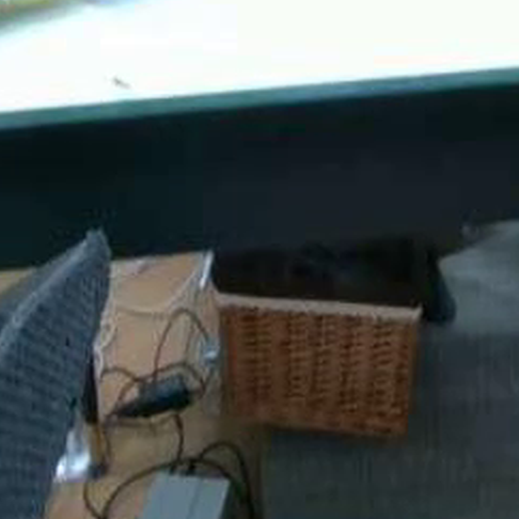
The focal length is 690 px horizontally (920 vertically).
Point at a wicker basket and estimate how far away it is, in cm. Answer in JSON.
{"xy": [327, 366], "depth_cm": 104.6}
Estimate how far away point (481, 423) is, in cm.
111.1
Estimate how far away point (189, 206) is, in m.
0.216
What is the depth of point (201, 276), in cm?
168.0
